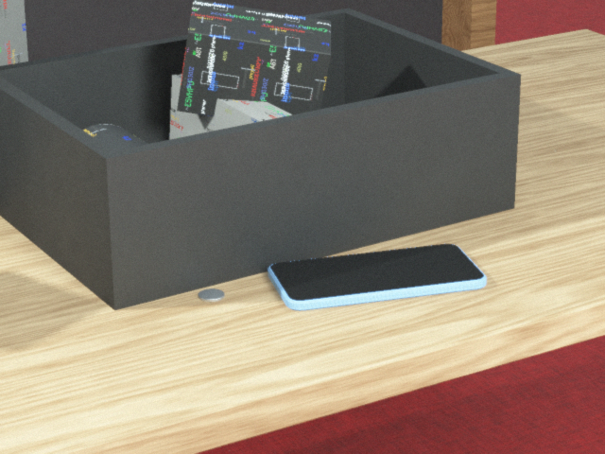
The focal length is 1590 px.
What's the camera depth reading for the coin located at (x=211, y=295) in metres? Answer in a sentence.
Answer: In this image, the depth of the coin located at (x=211, y=295) is roughly 1.20 metres.
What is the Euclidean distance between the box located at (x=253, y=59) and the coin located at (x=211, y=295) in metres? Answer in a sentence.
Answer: The 3D distance between the box located at (x=253, y=59) and the coin located at (x=211, y=295) comes to 0.23 metres.
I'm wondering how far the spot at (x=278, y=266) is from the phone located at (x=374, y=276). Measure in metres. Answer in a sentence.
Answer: The 3D distance between the phone located at (x=374, y=276) and the spot at (x=278, y=266) comes to 0.08 metres.
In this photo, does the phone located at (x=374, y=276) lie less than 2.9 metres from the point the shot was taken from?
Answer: yes
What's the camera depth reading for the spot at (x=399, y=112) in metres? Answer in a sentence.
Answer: The distance between the lens and the spot at (x=399, y=112) is 1.26 metres.
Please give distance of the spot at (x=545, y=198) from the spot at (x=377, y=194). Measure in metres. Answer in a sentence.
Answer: The distance of the spot at (x=545, y=198) from the spot at (x=377, y=194) is about 0.19 metres.
